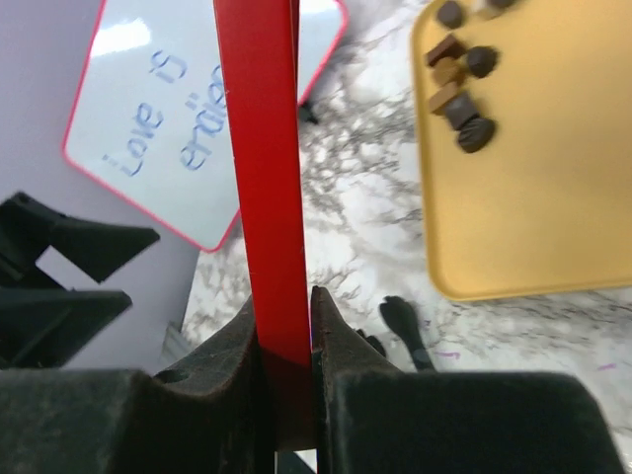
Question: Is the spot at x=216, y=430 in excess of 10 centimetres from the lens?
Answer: no

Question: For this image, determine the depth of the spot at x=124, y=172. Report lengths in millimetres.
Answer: 667

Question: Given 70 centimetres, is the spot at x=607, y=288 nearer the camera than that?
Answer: yes

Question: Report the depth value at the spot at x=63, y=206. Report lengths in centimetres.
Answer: 69.9

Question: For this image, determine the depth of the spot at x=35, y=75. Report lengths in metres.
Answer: 0.641

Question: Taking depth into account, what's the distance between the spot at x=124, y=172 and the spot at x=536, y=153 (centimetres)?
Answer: 57.6

